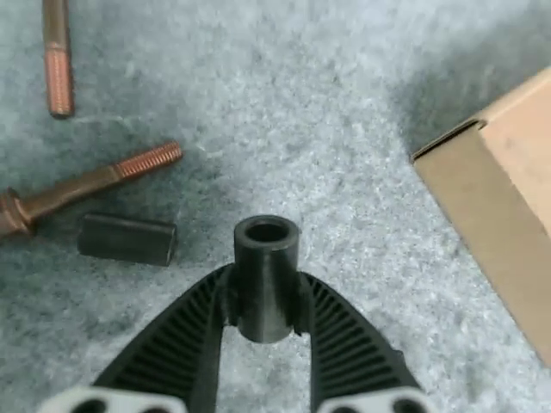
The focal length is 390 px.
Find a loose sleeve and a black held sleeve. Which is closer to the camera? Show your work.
Loose sleeve: pixel (127, 238), depth: about 14.9 cm
Black held sleeve: pixel (266, 258), depth: about 10.7 cm
Depths: 10.7 < 14.9
Closer to the camera: black held sleeve
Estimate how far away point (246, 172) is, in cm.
18.1
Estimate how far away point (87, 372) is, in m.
0.146
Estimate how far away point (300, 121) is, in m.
0.193
